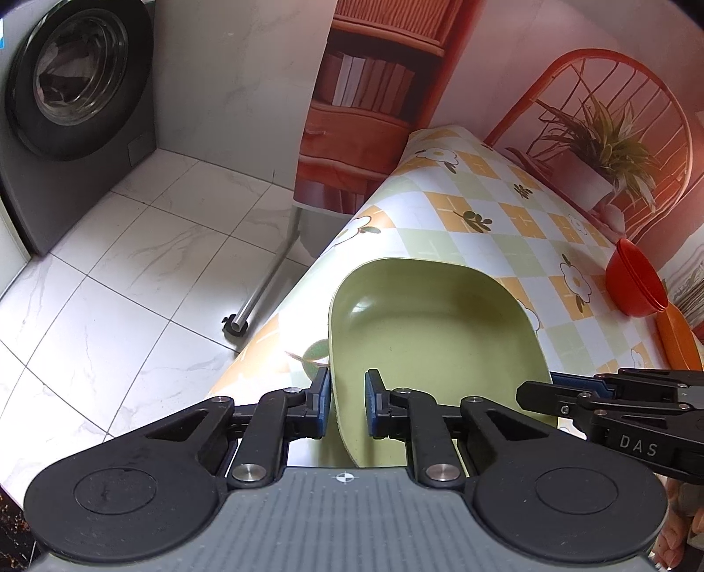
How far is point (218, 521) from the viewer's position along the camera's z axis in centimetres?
4.4

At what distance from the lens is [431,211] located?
30.2cm

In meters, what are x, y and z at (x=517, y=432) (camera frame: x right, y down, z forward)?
(0.047, 0.037, 0.075)

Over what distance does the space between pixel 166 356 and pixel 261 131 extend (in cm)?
71.6

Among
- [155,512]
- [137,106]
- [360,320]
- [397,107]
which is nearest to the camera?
[155,512]

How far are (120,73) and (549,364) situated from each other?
45.10 inches

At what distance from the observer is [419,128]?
0.551m

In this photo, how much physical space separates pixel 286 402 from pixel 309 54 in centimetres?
90.1

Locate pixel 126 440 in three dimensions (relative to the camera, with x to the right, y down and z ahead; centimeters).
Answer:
(-5.3, 3.5, 6.1)

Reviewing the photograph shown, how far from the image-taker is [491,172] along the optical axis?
410 millimetres

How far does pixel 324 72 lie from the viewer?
18.46 inches

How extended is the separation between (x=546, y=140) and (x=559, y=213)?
17.5cm

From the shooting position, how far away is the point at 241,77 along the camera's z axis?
2.560ft

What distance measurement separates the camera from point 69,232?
28.90 inches

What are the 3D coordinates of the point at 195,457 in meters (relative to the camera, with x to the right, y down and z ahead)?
(-0.033, 0.035, 0.061)

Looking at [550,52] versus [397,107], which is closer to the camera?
[550,52]

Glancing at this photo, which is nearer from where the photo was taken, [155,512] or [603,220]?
[155,512]

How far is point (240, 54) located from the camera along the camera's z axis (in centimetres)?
72.2

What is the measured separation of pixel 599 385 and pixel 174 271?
2.877ft

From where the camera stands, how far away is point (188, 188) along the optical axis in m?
0.959

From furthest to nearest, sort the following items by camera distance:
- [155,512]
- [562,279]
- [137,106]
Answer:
[137,106]
[562,279]
[155,512]

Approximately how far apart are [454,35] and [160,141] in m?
1.112

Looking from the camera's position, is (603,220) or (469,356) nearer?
(469,356)
